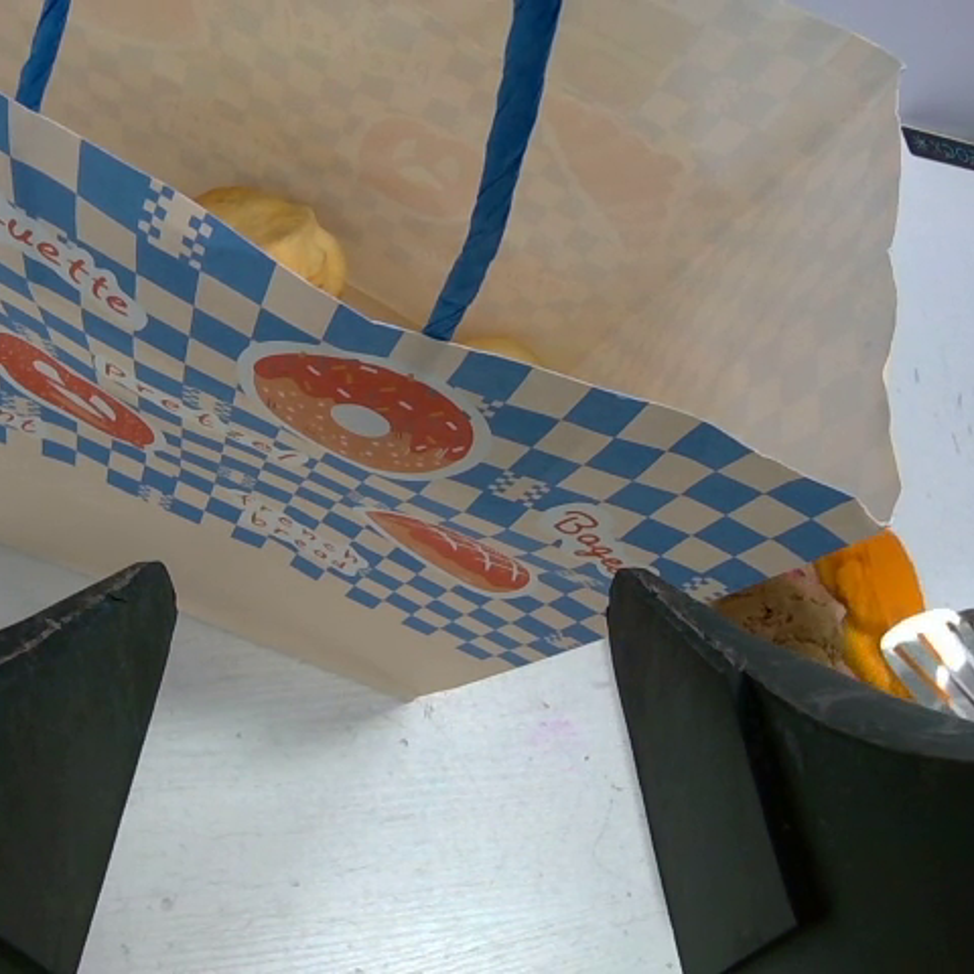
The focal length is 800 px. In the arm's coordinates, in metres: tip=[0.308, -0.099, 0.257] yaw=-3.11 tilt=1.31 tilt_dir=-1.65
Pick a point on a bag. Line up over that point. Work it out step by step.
Bag: pixel (39, 354)
Going straight down, the gripper lands at: (208, 728)
Gap right in the picture ≈ -0.075 m
Gap up in the picture ≈ 0.071 m
Picture right, in the arm's axes = (cos(yaw), sin(yaw)) = (cos(-3.11), sin(-3.11)) = (-1.000, -0.032)
Picture up, in the arm's axes = (-sin(yaw), cos(yaw)) = (0.032, -1.000)
Move = gap right * picture right + gap up * picture up = -0.075 * (-1.000, -0.032) + 0.071 * (0.032, -1.000) = (0.077, -0.069) m
Target = tip + move = (0.308, -0.099) + (0.077, -0.069) = (0.385, -0.168) m
Length of the move = sqrt(0.077^2 + (-0.069)^2) = 0.103 m
Already lined up (within 0.02 m)? 0.103 >= 0.02, so no
